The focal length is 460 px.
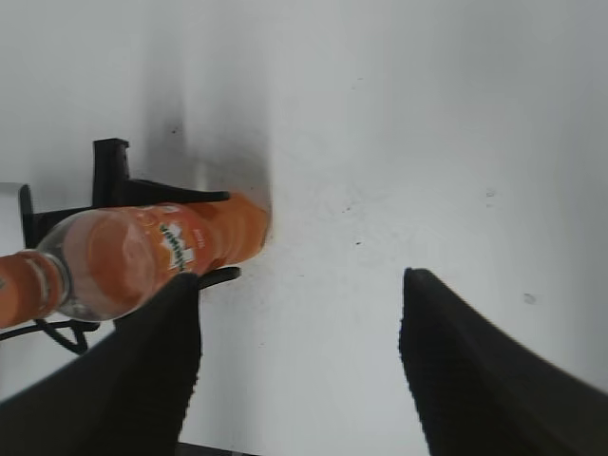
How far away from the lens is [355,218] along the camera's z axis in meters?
0.38

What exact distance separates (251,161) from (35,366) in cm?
32.7

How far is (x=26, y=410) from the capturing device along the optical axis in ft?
0.21

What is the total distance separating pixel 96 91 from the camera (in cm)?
44.7

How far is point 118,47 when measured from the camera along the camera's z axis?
43.7 cm

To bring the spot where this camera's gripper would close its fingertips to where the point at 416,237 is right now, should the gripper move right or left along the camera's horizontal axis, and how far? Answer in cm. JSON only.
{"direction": "right", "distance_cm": 8.9}

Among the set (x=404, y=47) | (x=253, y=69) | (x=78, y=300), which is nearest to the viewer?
(x=78, y=300)

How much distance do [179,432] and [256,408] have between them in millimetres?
346

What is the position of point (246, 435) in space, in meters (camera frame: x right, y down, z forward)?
(-0.054, 0.205, 0.427)

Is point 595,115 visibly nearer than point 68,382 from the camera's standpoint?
No

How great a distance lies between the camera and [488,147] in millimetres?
350

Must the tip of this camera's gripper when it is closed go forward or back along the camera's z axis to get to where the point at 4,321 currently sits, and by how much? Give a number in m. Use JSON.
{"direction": "forward", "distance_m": 0.064}

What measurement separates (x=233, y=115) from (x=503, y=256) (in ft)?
0.82

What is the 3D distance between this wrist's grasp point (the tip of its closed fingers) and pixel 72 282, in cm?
14.0

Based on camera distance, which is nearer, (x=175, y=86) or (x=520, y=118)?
(x=520, y=118)

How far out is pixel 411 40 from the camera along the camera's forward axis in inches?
14.23

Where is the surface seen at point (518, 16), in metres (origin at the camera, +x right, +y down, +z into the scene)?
(0.153, -0.140, 0.339)

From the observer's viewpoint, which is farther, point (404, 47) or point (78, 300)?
point (404, 47)

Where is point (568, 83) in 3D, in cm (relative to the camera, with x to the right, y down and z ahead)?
(18.5, -9.0, 33.2)

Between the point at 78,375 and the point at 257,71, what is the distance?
356mm

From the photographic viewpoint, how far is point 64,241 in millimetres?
221

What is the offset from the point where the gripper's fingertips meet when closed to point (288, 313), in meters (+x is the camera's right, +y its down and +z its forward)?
(-0.015, 0.064, 0.286)

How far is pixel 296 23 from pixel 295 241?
0.598 feet

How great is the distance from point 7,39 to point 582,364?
59.2 cm

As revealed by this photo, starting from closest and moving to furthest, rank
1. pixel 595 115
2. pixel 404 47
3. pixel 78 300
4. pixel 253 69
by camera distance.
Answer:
pixel 78 300 < pixel 595 115 < pixel 404 47 < pixel 253 69

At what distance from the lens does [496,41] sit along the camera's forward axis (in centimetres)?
34.4

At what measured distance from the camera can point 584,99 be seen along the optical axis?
330mm
